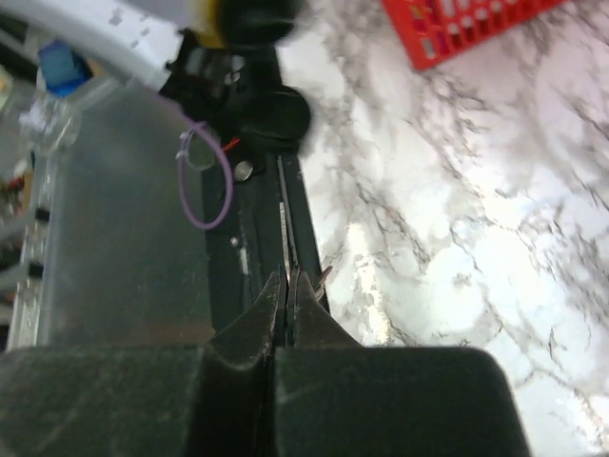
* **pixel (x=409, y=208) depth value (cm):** 40.5
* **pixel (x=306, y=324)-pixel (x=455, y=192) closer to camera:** pixel (x=306, y=324)
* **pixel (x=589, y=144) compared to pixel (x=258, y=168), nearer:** pixel (x=589, y=144)
